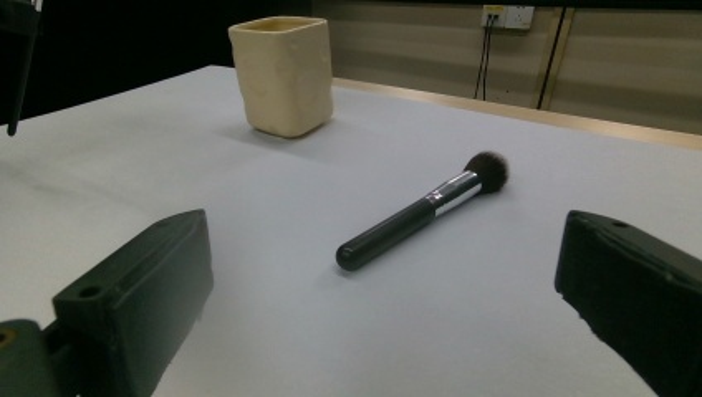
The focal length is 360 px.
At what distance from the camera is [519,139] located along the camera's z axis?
0.365 meters

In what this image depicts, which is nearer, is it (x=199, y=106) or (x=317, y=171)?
(x=317, y=171)

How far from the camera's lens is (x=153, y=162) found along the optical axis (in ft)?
1.164

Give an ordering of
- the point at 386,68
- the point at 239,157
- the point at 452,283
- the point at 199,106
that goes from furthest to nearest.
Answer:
the point at 386,68 > the point at 199,106 > the point at 239,157 > the point at 452,283

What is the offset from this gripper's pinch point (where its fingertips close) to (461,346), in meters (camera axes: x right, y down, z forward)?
(0.046, 0.068, 0.067)

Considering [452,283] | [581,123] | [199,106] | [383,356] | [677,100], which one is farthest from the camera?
[677,100]

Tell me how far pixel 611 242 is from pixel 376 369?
0.131 meters

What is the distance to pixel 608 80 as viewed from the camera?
125.2 centimetres

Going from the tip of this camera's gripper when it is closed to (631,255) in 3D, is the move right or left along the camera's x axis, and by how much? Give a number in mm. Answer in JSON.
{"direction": "right", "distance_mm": 43}

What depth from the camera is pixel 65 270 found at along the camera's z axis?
0.235 meters

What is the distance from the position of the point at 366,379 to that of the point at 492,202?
0.563 ft

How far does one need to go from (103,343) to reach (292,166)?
0.947ft

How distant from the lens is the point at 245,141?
387 millimetres

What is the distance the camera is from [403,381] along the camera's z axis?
0.545ft

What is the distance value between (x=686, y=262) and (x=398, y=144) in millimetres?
312

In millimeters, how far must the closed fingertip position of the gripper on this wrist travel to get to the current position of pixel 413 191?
188

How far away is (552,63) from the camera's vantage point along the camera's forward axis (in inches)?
51.48

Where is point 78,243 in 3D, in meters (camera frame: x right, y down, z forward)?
(-0.196, 0.033, 0.257)

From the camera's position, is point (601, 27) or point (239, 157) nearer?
point (239, 157)

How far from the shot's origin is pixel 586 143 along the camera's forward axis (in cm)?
35.2

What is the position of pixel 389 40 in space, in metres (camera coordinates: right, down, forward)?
(0.171, -0.684, 1.558)

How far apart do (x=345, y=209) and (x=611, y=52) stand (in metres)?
1.382

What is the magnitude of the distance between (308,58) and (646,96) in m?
1.377

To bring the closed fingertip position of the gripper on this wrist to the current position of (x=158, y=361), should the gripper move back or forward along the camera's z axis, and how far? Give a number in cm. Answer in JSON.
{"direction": "back", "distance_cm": 4.5}

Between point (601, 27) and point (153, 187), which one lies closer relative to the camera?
point (153, 187)

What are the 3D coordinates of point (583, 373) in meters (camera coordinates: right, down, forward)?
(0.108, 0.081, 0.165)

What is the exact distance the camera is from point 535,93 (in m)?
1.383
